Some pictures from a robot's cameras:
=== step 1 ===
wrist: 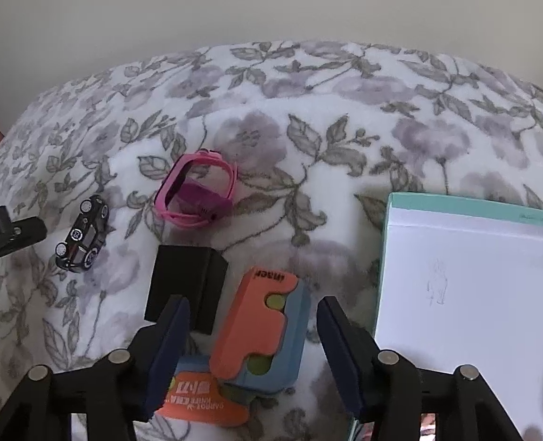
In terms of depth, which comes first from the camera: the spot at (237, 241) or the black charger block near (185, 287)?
The black charger block near (185, 287) is closest.
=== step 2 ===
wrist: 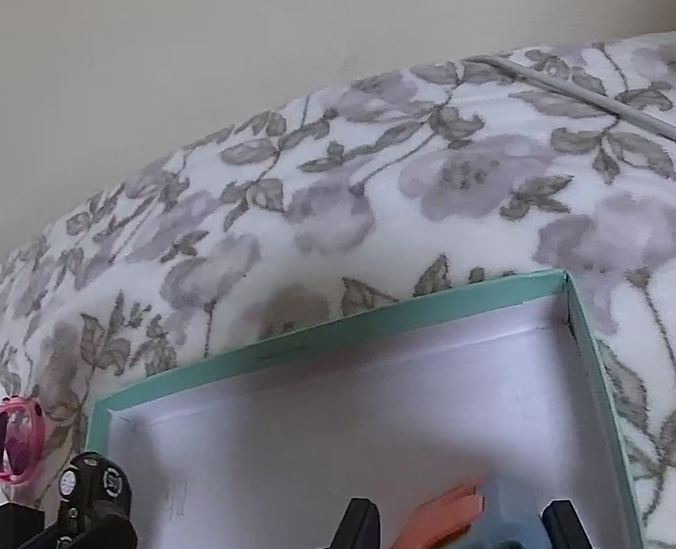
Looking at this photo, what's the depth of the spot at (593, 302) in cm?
I'd estimate 17.3 centimetres.
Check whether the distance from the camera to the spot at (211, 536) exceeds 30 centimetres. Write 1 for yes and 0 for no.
0
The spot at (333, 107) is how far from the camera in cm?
32.9 centimetres.
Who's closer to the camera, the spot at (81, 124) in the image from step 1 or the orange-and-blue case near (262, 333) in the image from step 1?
The orange-and-blue case near (262, 333) in the image from step 1.
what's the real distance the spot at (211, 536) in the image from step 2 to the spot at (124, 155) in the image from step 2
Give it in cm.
approx 36.1 centimetres
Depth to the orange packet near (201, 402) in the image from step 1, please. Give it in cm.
I'd estimate 13.4 centimetres.
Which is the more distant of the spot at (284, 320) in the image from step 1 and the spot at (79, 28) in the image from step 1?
The spot at (79, 28) in the image from step 1, I'd say.
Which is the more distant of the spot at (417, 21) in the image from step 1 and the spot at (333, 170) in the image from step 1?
That's the spot at (417, 21) in the image from step 1.
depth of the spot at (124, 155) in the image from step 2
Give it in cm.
Around 42.2 centimetres.
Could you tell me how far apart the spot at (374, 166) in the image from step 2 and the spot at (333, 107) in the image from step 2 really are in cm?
Straight line: 8.4 centimetres.
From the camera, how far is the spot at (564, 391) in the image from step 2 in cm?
The camera is 15.6 centimetres from the spot at (564, 391) in the image from step 2.
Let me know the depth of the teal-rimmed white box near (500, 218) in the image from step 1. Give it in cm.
Somewhere near 15.0 centimetres.
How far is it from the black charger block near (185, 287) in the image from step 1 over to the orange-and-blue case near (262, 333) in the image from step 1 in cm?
It comes to 5.5 centimetres.
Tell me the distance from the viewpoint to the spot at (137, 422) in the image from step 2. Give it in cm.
About 23.8 centimetres from the camera.
